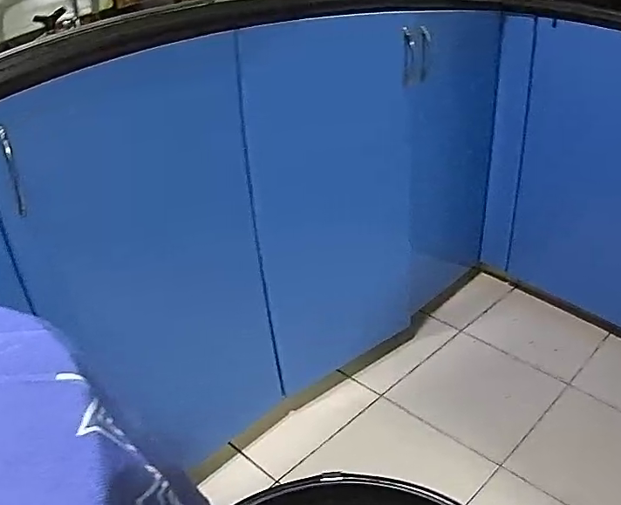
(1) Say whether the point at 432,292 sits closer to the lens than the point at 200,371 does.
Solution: No.
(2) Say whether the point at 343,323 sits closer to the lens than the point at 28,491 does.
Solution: No.
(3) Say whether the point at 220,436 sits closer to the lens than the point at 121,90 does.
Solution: No.
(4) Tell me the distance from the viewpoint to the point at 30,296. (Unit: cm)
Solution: 61.7 cm.
